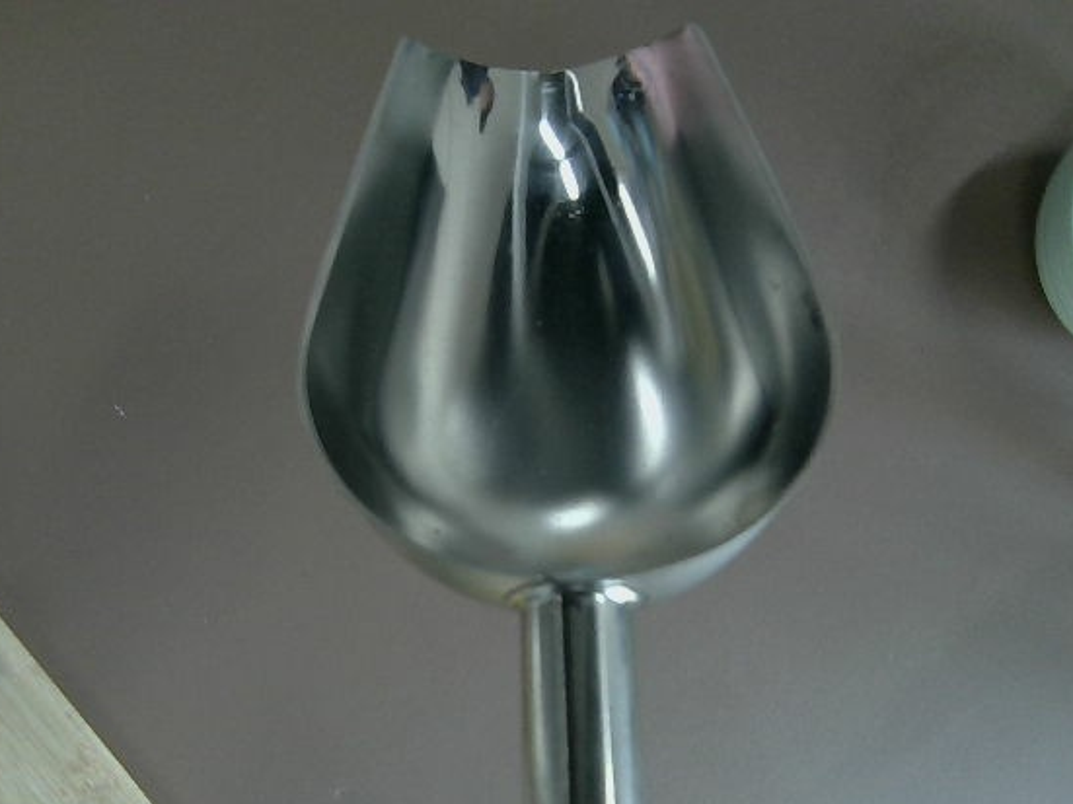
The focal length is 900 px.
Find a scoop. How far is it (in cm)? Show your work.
Position in the image: (567, 349)
Edge pixels: (352, 495), (798, 474)
Size in the image = √((798 - 352)² + (495 - 474)²) = 446 px
Real size ≈ 6.3 cm
Distance from the camera = focal length × real size / size in the image = 900 × 6.3 / 446 = 12.7 cm
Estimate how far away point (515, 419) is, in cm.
12.5
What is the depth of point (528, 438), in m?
0.124
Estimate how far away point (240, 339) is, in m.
0.389
